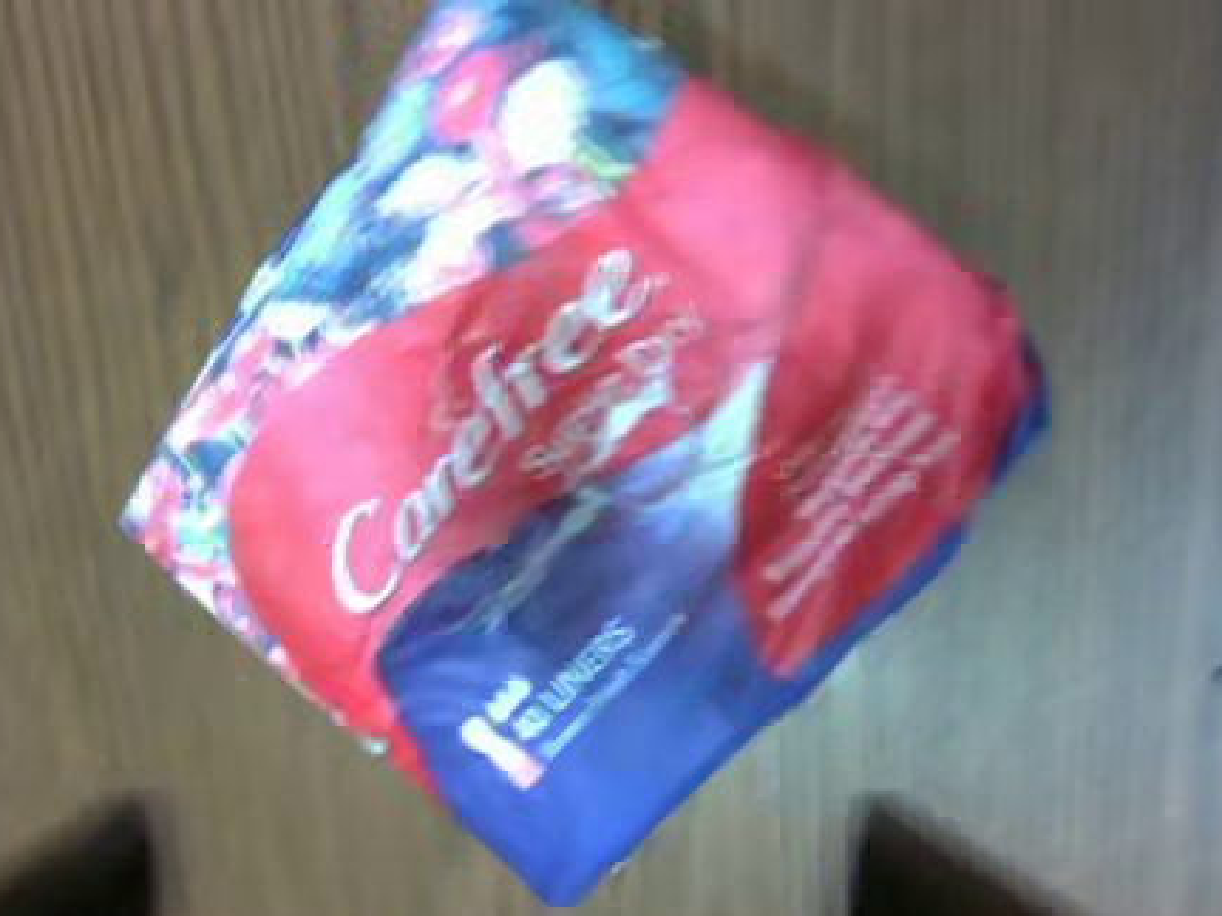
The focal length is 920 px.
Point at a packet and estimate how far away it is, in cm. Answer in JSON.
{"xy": [611, 412], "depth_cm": 14.2}
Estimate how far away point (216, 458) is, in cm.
16.5
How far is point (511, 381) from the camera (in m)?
0.14
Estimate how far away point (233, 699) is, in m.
0.25
